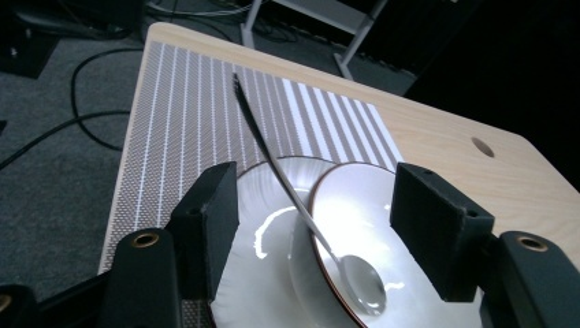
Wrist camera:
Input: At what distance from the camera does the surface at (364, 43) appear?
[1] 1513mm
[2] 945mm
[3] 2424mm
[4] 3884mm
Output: [3]
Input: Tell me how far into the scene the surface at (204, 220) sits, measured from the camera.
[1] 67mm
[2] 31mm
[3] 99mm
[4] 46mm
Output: [1]
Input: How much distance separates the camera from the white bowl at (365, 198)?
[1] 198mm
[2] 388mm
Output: [1]
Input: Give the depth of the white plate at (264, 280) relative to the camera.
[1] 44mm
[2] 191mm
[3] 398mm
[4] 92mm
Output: [2]
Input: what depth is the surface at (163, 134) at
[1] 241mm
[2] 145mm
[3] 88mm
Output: [1]
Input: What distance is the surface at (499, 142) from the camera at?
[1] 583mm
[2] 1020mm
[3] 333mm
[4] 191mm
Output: [1]
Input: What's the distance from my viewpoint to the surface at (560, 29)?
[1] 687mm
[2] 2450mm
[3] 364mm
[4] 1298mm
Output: [4]
